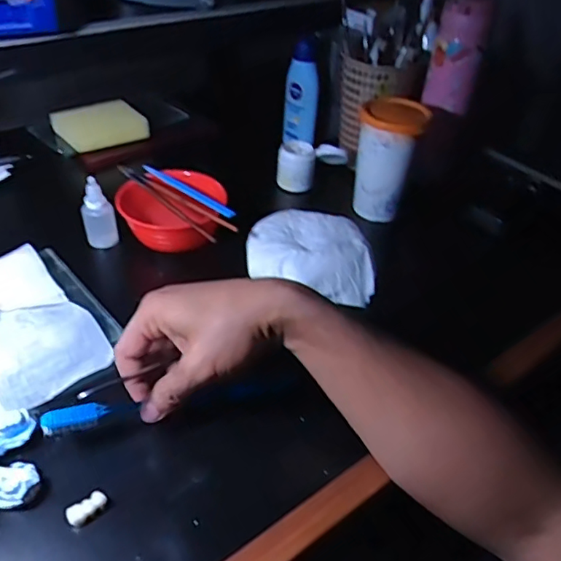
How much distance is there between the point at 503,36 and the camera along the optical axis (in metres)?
1.12

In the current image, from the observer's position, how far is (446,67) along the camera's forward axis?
0.62 metres

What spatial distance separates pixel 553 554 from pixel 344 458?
147mm

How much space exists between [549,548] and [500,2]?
109.7cm

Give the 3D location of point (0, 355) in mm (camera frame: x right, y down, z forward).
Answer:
(-227, 61, 436)

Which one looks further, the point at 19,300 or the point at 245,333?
the point at 19,300

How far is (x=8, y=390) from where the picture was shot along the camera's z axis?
0.41 metres

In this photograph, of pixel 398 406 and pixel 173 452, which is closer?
pixel 398 406

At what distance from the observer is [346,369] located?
1.192 feet

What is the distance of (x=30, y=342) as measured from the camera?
446mm

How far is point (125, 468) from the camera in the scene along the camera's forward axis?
386 mm

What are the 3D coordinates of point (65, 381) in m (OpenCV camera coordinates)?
(-0.173, 0.081, 0.435)

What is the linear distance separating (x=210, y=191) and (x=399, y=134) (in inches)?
8.15

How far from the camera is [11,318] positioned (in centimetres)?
45.8

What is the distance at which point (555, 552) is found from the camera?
330mm

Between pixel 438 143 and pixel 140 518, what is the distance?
0.55 m

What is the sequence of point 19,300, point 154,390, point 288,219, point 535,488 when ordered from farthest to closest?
point 288,219
point 19,300
point 154,390
point 535,488

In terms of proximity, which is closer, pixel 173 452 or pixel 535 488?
pixel 535 488

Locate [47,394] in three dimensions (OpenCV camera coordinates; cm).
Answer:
(-18.4, 9.0, 42.6)

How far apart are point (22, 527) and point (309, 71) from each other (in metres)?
0.58

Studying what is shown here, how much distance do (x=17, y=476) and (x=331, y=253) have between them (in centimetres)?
31.5

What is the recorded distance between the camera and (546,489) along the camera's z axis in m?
0.34

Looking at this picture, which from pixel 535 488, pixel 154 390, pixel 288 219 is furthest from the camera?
pixel 288 219
